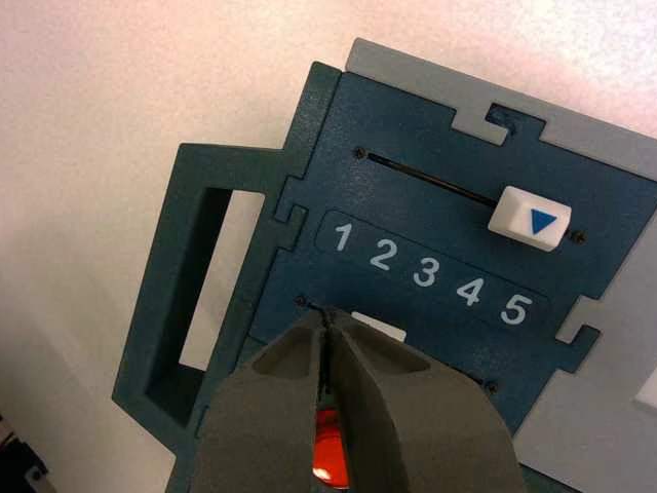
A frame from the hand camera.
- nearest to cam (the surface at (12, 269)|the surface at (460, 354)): The surface at (460, 354).
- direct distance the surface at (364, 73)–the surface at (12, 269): 28.7 cm.
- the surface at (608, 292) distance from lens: 13.8 cm.
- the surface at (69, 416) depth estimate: 30.8 cm.
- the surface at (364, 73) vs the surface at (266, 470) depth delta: 6.8 cm.
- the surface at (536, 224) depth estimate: 12.2 cm.
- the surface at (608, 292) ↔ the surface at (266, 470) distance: 11.9 cm.
